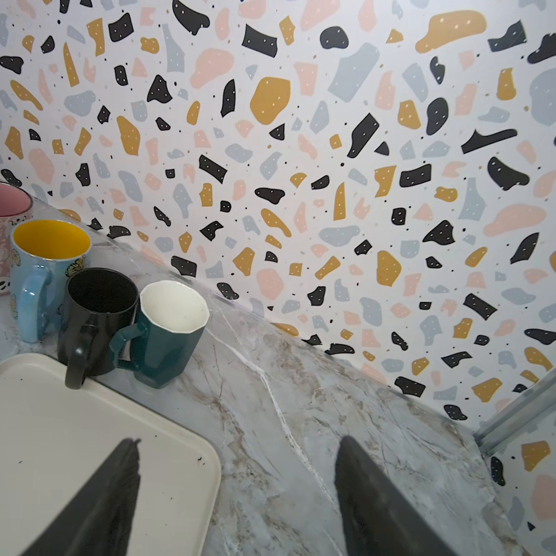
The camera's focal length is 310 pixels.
Which border of the frame, left or right, lies furthest from the black mug at (92,288)? -> Right
Splitting the image with a vertical line between the blue mug at (48,244) and the teal mug at (163,334), is the teal mug at (163,334) in the right or left part? -> Right
To keep the blue mug at (48,244) from colliding with the teal mug at (163,334), which sideways direction in the image should it not be moved, left or right? -> Right
Which of the gripper's sides, right or left, faces away from the black mug at (92,288) from the wrist camera's view? -> Right
